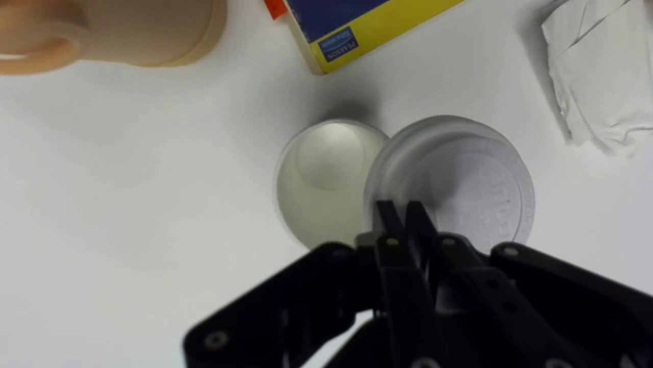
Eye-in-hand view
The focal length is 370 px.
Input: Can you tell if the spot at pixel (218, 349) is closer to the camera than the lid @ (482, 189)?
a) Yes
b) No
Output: a
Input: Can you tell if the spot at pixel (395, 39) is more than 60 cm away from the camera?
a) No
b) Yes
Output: a
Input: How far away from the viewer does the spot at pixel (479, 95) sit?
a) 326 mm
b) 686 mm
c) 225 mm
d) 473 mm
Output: a
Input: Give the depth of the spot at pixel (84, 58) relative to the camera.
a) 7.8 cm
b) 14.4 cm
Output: b
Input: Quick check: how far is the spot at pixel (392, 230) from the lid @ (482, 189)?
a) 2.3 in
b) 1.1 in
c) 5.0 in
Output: a
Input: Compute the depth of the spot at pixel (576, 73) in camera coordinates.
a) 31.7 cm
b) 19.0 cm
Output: a
